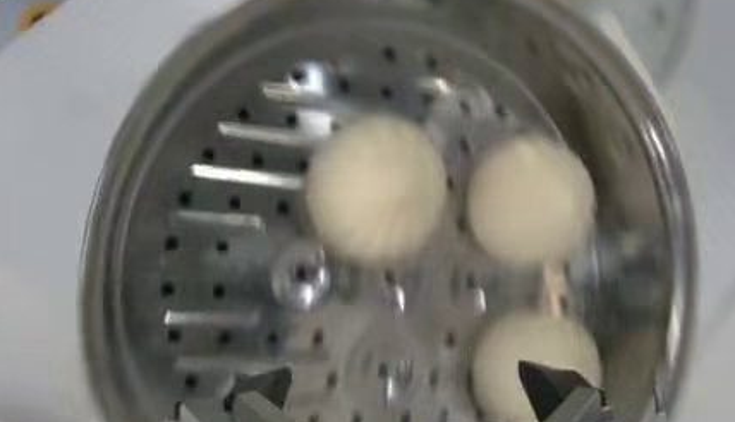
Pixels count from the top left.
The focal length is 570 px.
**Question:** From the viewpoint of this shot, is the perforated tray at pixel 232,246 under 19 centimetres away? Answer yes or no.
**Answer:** no

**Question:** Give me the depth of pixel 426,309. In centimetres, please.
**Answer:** Depth: 32.4 centimetres.

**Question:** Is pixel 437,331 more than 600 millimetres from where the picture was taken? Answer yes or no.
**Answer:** no

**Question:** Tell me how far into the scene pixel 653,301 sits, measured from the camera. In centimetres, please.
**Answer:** I'd estimate 31.9 centimetres.

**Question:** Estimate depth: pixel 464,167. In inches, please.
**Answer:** About 13.0 inches from the camera.

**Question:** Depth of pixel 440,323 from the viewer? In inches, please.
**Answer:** Pixel 440,323 sits about 12.9 inches away.

